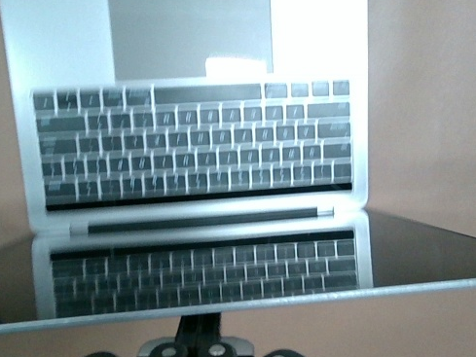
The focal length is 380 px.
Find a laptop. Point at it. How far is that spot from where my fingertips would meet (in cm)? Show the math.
Where the fingertips would meet: at (203, 322), depth ≈ 16.4 cm
Laptop: at (190, 103), depth ≈ 32.3 cm
Forward = object depth − fingertip depth = 32.3 − 16.4 = 15.9 cm
Right of the fingertips ≈ -2.1 cm
Down from the fingertips ≈ -12.8 cm
Straight-line distance = √(forward² + right² + down²) = √(15.9² + (-2.1)² + (-12.8)²) = 20.5 cm
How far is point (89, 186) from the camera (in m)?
0.324
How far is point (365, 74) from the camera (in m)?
0.335
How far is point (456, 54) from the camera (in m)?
0.346
